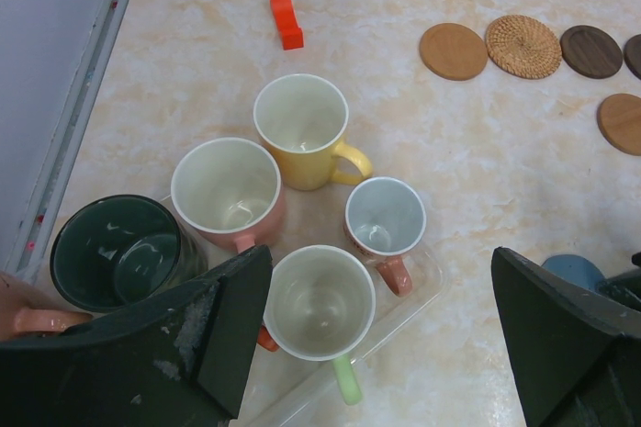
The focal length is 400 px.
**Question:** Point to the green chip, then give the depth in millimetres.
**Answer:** No green chip visible

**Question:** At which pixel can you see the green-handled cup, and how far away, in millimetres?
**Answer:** column 318, row 300, 382 mm

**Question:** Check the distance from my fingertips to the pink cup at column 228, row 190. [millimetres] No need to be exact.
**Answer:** 269

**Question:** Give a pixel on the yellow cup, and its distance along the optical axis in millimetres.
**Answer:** column 301, row 129, 411 mm

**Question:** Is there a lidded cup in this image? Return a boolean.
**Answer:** False

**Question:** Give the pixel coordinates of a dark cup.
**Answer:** column 120, row 252

